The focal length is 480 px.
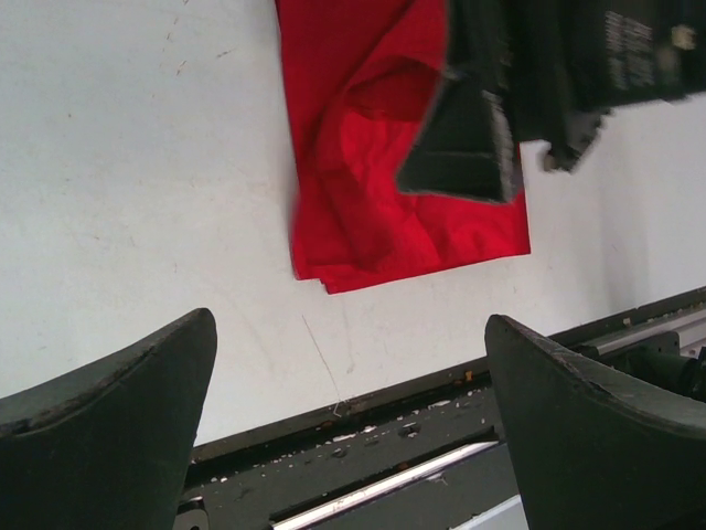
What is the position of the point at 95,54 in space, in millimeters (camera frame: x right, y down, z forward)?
(-153, -125, 279)

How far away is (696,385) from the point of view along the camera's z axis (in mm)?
487

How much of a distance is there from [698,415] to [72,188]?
1.000ft

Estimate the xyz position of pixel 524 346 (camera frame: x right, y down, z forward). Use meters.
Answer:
(0.042, 0.020, 0.116)

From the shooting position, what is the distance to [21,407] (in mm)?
75

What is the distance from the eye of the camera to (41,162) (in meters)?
0.266

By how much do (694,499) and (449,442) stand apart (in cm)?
39.4

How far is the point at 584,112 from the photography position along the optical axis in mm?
208

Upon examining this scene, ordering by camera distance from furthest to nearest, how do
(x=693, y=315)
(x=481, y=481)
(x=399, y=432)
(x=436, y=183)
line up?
(x=693, y=315)
(x=481, y=481)
(x=399, y=432)
(x=436, y=183)

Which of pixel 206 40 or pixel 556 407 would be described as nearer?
pixel 556 407

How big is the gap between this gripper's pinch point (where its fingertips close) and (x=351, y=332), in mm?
228

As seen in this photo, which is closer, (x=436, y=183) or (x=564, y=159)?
(x=564, y=159)

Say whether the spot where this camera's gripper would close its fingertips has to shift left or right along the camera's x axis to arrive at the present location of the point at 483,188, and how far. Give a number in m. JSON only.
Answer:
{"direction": "right", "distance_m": 0.067}

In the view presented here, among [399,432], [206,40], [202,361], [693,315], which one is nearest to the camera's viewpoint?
[202,361]

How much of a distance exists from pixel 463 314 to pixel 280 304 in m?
0.181

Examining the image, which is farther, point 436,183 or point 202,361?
point 436,183

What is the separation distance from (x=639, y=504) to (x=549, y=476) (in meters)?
0.033

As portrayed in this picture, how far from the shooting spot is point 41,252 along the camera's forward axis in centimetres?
26.8

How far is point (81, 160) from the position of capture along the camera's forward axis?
276mm

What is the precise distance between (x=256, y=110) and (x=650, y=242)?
0.520 meters

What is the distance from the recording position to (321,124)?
354 millimetres

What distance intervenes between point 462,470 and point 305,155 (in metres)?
0.313

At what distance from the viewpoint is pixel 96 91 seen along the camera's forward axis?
279 mm

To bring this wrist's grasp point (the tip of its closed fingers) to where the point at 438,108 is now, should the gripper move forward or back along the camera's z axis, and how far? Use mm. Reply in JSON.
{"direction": "forward", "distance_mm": 78}

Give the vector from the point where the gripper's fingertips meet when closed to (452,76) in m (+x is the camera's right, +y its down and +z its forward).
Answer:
(0.046, -0.101, 0.058)

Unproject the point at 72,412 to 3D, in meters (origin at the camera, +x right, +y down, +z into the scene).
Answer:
(-0.045, 0.024, 0.075)

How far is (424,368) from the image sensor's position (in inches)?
16.28
